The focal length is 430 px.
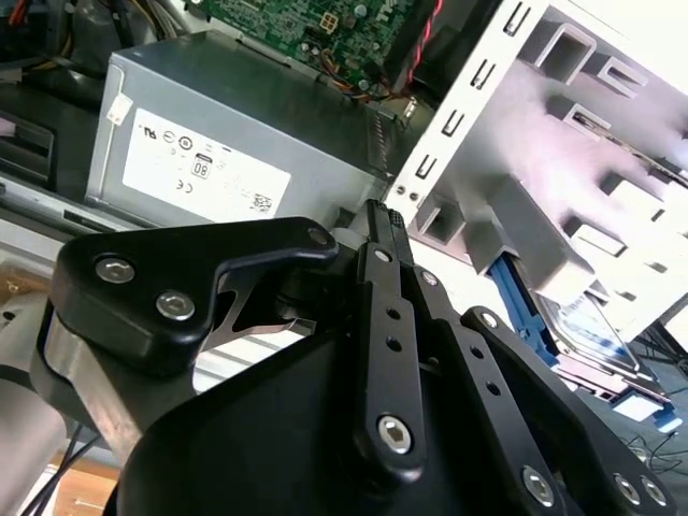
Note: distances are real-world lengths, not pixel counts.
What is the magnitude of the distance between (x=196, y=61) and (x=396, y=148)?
0.414 feet

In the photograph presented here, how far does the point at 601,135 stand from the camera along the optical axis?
1.061 feet

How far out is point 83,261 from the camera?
0.075 metres

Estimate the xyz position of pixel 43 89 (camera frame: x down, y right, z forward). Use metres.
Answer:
(-0.130, -0.234, 0.329)

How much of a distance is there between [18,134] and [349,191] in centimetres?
16.8

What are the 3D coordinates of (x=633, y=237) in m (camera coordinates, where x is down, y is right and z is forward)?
(-0.017, 0.269, 0.390)

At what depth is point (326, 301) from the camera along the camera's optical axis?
0.115m

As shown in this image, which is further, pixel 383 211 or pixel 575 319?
pixel 575 319

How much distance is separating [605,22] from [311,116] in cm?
23.6

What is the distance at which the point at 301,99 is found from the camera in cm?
26.5

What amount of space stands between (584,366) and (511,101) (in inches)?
8.03

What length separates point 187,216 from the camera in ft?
0.741

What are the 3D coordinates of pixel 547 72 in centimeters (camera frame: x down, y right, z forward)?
(-13.4, 15.0, 30.9)

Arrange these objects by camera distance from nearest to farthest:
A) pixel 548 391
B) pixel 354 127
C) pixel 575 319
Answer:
pixel 548 391 < pixel 354 127 < pixel 575 319

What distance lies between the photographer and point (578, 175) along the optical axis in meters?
0.362

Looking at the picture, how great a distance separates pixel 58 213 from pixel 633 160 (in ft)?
1.372

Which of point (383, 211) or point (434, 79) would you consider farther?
point (434, 79)

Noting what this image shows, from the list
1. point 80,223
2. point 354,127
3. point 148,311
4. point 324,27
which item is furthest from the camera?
point 324,27

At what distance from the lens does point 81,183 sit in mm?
235

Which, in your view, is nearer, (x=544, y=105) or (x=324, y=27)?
(x=324, y=27)

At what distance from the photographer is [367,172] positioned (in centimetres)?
21.0

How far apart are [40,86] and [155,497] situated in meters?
0.384

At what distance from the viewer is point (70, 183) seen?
0.230 m
